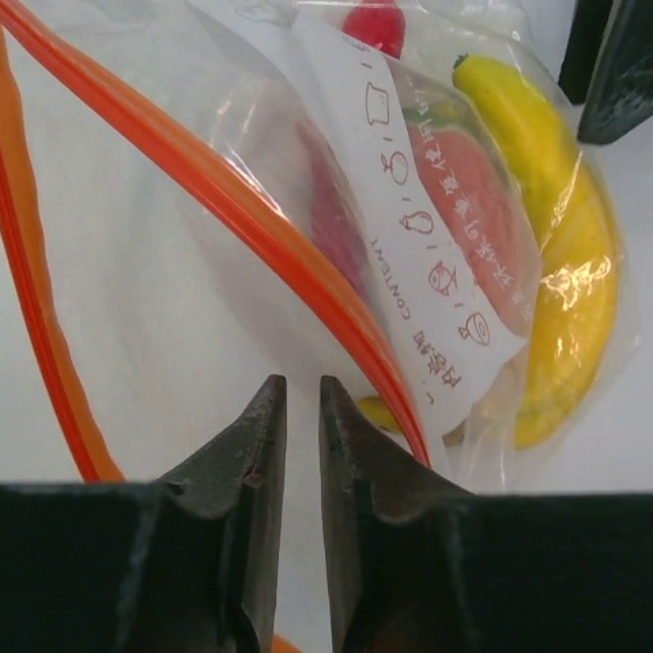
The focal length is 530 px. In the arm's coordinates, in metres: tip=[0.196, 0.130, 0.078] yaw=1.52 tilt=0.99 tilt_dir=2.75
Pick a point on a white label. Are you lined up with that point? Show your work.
White label: at (453, 343)
Where the gripper would land if lowered straight down: (219, 369)
Error right in the picture ≈ 0.049 m
Error up in the picture ≈ 0.013 m
Picture right, in the arm's axes = (cos(yaw), sin(yaw)) = (cos(1.52), sin(1.52)) = (0.051, 0.999)
Picture up, in the arm's axes = (-sin(yaw), cos(yaw)) = (-0.999, 0.051)
Move = error right × picture right + error up × picture up = 0.049 × (0.051, 0.999) + 0.013 × (-0.999, 0.051) = (-0.010, 0.050) m
Target = tip + move = (0.196, 0.130) + (-0.010, 0.050) = (0.186, 0.180) m
Distance to move = √((-0.010)² + 0.050²) = 0.051 m
Lined up (within 0.02 m)? 0.051 ≥ 0.02, so no
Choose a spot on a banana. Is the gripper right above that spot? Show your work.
Banana: at (567, 204)
Where the gripper would land if lowered straight down: (219, 369)
Error right in the picture ≈ 0.124 m
Error up in the picture ≈ 0.067 m
Picture right, in the arm's axes = (cos(yaw), sin(yaw)) = (cos(1.52), sin(1.52)) = (0.051, 0.999)
Picture up, in the arm's axes = (-sin(yaw), cos(yaw)) = (-0.999, 0.051)
Move = error right × picture right + error up × picture up = 0.124 × (0.051, 0.999) + 0.067 × (-0.999, 0.051) = (-0.061, 0.127) m
Target = tip + move = (0.196, 0.130) + (-0.061, 0.127) = (0.135, 0.257) m
Distance to move = √((-0.061)² + 0.127²) = 0.141 m
Lined up (within 0.02 m)? 0.141 ≥ 0.02, so no
